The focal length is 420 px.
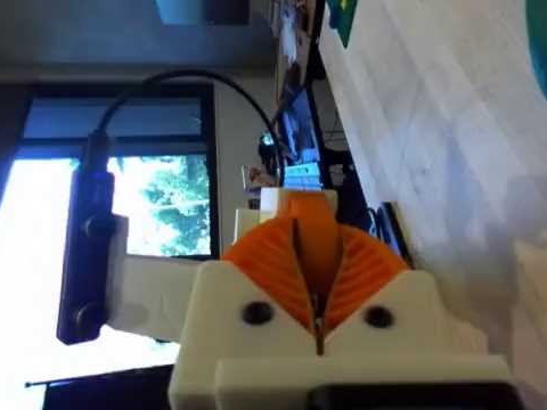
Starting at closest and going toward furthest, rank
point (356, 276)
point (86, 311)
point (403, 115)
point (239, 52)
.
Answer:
point (356, 276) → point (86, 311) → point (403, 115) → point (239, 52)

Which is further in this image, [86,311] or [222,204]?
[222,204]

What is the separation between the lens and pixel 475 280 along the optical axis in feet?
1.091

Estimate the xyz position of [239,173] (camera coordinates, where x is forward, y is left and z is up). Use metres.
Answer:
(3.874, 0.302, 0.290)

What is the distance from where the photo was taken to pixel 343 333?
13.3 centimetres

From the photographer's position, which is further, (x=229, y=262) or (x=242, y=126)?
(x=242, y=126)

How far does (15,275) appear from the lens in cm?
312.5

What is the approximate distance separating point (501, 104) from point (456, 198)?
96mm

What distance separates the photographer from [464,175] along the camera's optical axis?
1.132ft

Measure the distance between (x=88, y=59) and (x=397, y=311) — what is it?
4.488m

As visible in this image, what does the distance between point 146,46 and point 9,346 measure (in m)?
2.657

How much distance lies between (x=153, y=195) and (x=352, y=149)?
11.129ft

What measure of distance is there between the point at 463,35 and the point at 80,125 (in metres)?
4.157

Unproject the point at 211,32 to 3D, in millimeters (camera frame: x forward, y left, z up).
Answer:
(3829, 557, 1572)

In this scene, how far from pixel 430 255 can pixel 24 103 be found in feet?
14.218

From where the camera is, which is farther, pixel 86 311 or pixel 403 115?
pixel 403 115

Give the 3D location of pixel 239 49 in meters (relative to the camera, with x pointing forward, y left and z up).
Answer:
(4.041, 0.317, 1.503)

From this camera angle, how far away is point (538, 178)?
10.17 inches

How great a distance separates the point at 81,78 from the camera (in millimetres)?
4058

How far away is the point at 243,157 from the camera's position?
3.960 metres

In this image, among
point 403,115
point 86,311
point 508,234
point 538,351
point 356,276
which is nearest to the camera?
point 356,276

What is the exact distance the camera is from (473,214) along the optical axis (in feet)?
1.093

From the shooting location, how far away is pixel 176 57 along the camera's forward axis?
4092 millimetres
